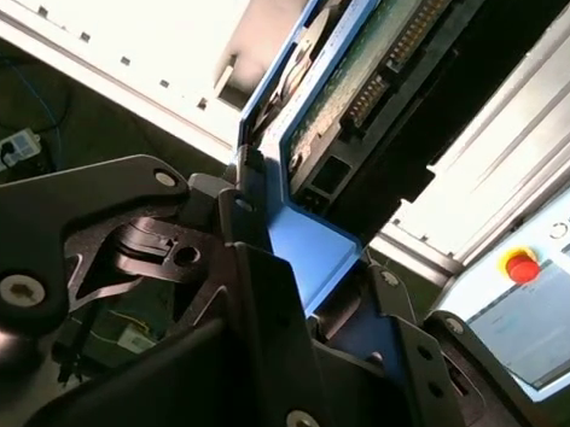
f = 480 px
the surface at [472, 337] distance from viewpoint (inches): 4.9
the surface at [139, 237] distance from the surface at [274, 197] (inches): 1.6
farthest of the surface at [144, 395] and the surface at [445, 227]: surface at [445, 227]
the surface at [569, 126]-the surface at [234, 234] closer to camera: surface at [234, 234]
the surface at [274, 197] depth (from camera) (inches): 5.1
